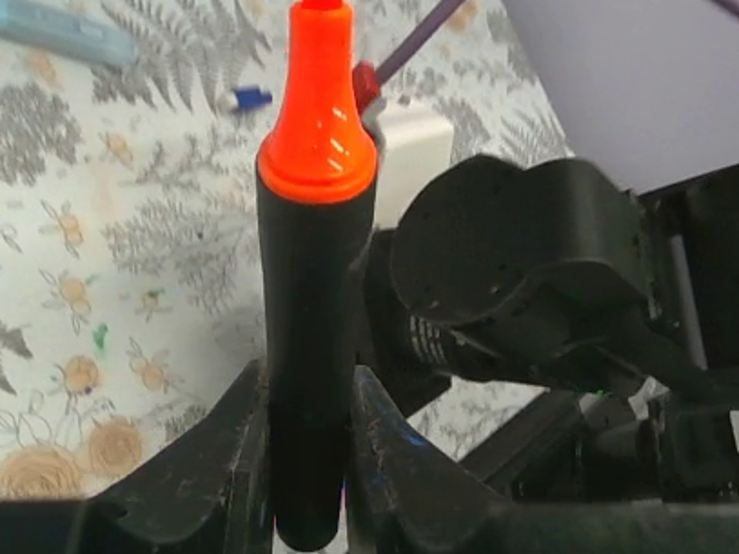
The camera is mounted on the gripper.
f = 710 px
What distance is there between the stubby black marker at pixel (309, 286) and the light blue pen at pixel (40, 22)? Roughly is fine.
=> Roughly 35 centimeters.
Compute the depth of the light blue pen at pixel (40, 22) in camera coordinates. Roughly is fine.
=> Its depth is about 37 centimeters.
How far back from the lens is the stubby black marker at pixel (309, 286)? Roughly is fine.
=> Somewhere near 10 centimeters.
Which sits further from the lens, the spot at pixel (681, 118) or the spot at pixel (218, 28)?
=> The spot at pixel (681, 118) lies farther out.
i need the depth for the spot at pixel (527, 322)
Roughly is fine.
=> Looks like 23 centimeters.
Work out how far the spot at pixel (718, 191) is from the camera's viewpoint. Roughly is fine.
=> The depth is 26 centimeters.
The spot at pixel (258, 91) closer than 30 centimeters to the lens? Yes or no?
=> No
